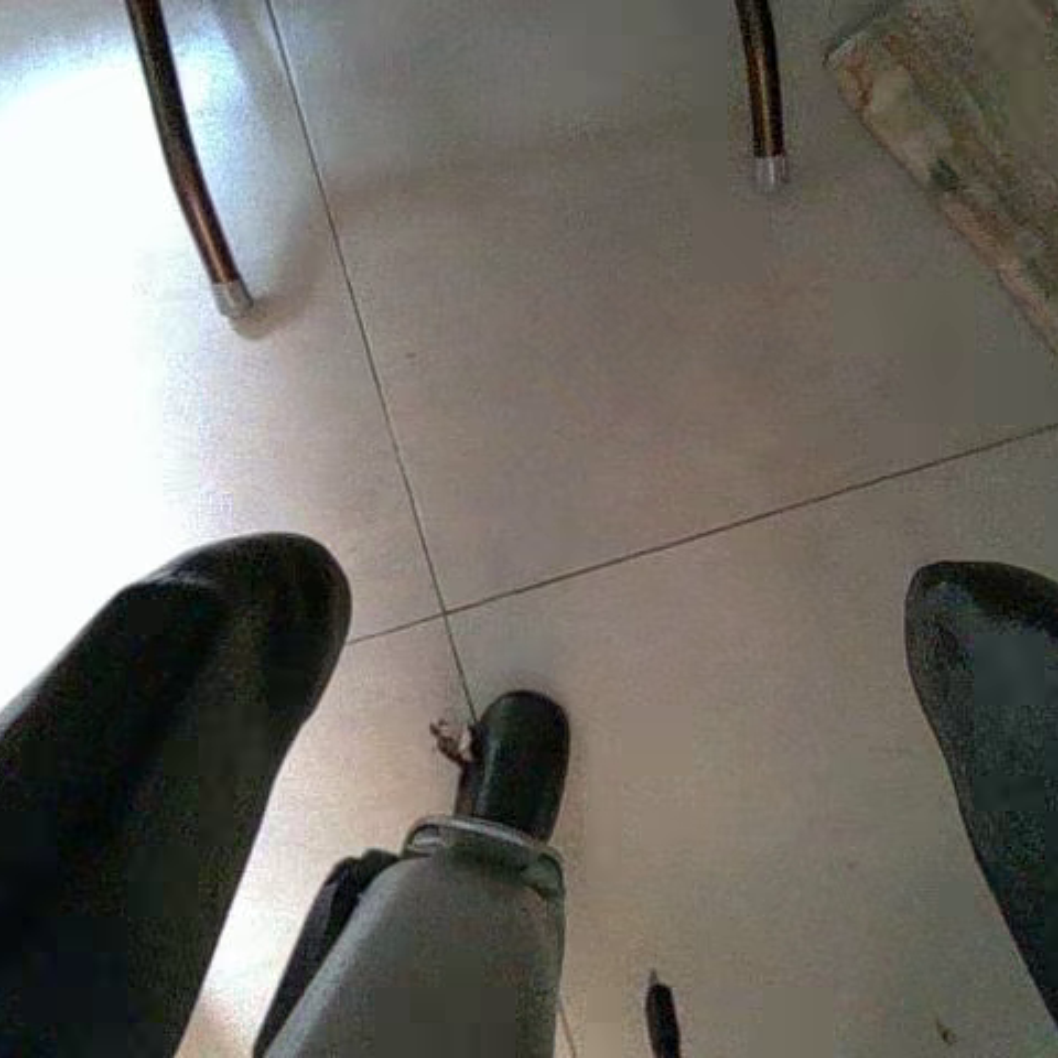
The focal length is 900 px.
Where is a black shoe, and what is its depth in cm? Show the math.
Position in the image: (514, 781)
Edge pixels: (471, 751), (566, 773)
Size in pixels = sqrt((566 - 471)^2 + (773 - 751)^2) = 98 px
Real size: about 6.6 cm
Depth = focal length * real size / size in pixels = 900 * 6.6 / 98 = 60.6 cm
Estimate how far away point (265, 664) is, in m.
0.082
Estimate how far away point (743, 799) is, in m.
0.616
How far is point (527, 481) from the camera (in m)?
0.635
